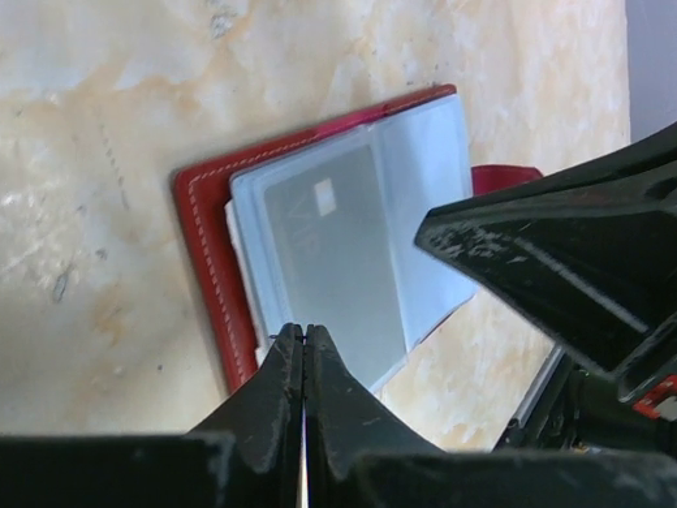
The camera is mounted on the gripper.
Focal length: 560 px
straight-line distance the surface at (223, 390) to the surface at (50, 378): 0.055 m.
the surface at (486, 55) to the surface at (306, 176) dist: 0.162 m.
the surface at (306, 176) distance to camera: 0.179 m.
true distance the surface at (111, 313) to the surface at (374, 18): 0.148 m.
nearest pick (the surface at (369, 56), the surface at (223, 390)): The surface at (223, 390).
